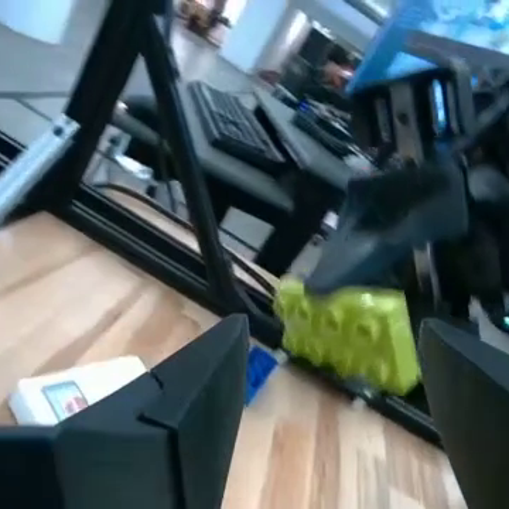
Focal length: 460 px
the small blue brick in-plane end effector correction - 4.2 centimeters left, 20.4 centimeters down.
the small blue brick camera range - 46.3 centimeters.
